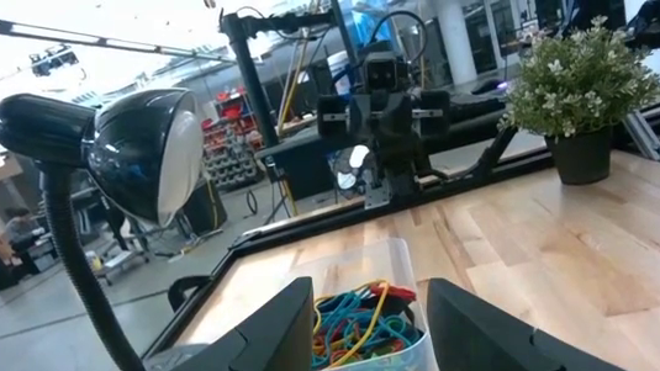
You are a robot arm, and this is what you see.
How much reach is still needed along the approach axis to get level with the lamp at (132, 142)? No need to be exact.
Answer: Around 22 cm to go.
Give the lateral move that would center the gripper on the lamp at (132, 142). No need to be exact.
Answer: Looks like 17 cm left.
